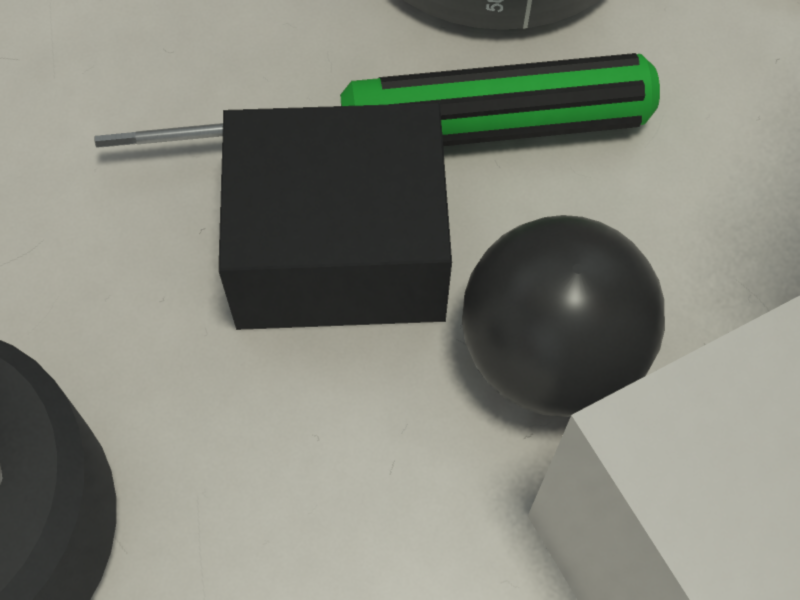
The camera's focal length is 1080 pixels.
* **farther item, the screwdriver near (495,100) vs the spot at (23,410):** The screwdriver near (495,100)
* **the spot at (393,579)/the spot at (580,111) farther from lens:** The spot at (580,111)
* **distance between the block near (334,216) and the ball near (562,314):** 54 mm
